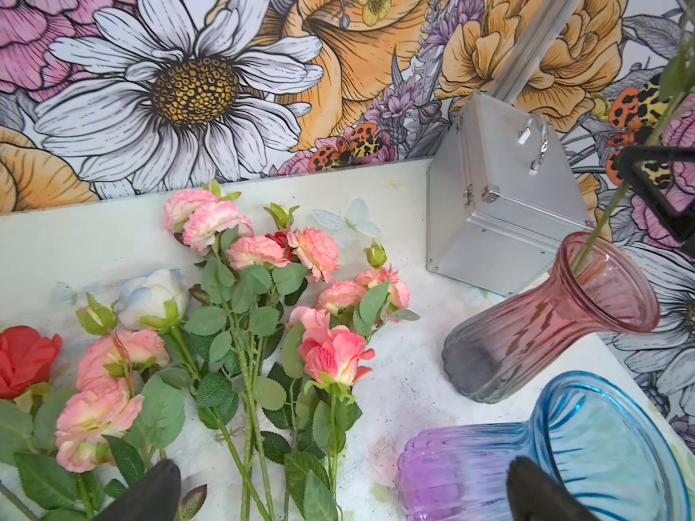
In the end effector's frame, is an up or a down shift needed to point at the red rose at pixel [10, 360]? Down.
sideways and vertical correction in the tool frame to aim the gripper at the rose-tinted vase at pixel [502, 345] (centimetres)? 17.6 centimetres to the right / 13.7 centimetres down.
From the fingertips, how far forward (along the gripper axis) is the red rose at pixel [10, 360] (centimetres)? About 16.6 centimetres.
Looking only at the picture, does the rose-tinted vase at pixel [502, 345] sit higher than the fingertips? Yes.
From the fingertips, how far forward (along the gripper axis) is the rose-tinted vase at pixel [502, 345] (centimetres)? About 25.1 centimetres.
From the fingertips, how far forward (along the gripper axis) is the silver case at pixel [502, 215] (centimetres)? About 36.9 centimetres.
